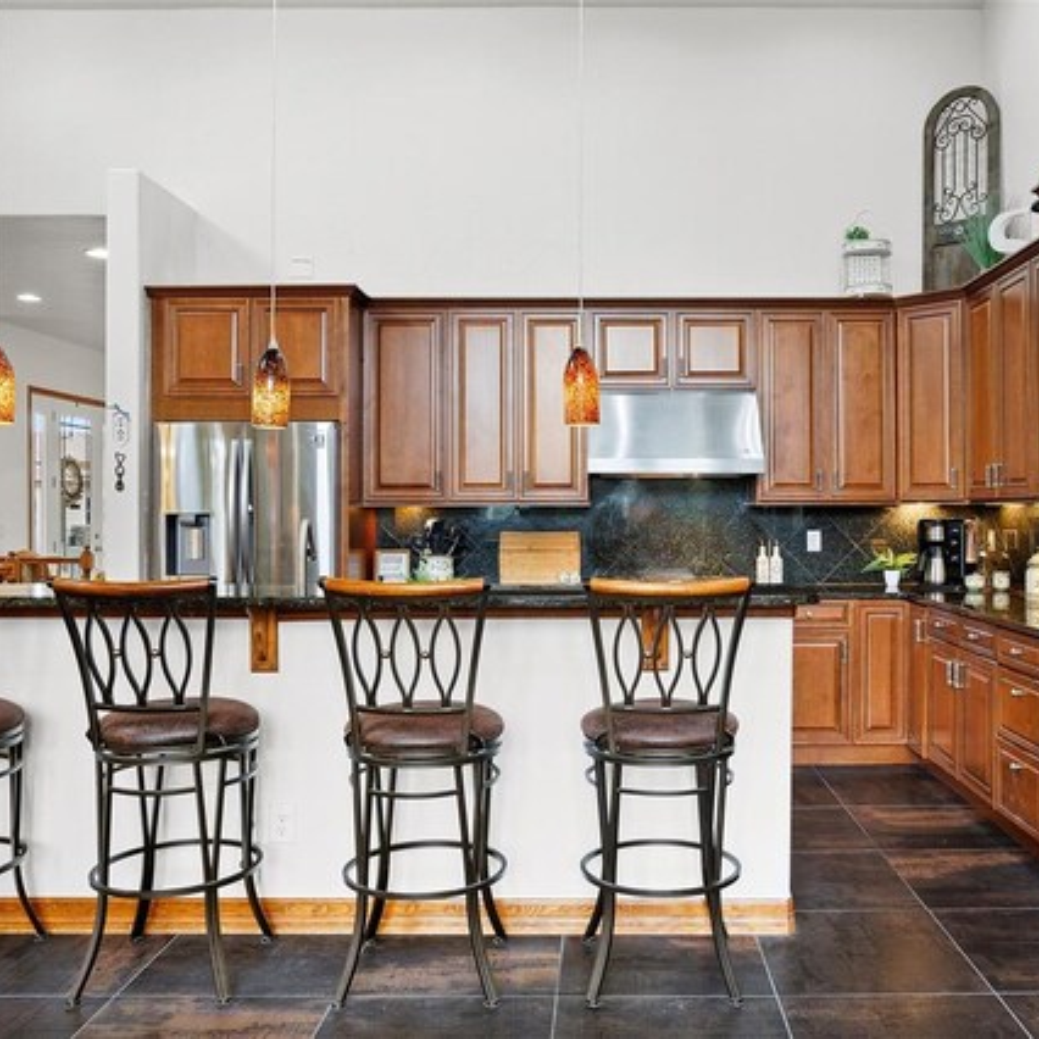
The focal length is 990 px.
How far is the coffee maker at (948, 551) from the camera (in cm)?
528.9
